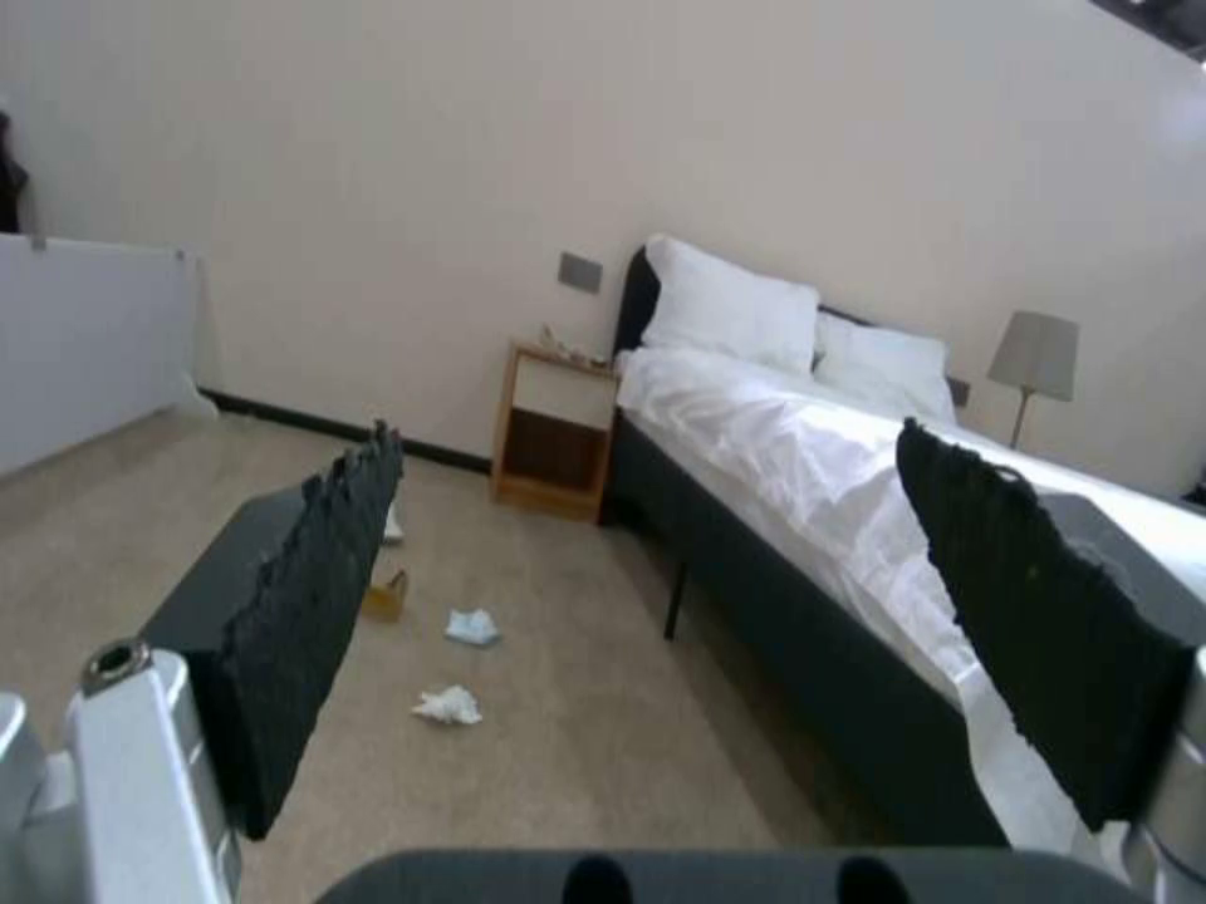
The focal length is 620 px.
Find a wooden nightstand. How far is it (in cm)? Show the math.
Position in the image: (559, 403)
Edges: (497, 422), (610, 441)
Size in the image = √((610 − 497)² + (441 − 422)²) = 115 px
Physical size ≈ 41.9 cm
Distance from the camera = focal length × physical size / size in the image = 620 × 41.9 / 115 = 225.9 cm
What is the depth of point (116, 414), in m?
1.761
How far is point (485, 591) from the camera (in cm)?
158.1
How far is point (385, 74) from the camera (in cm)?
223.5
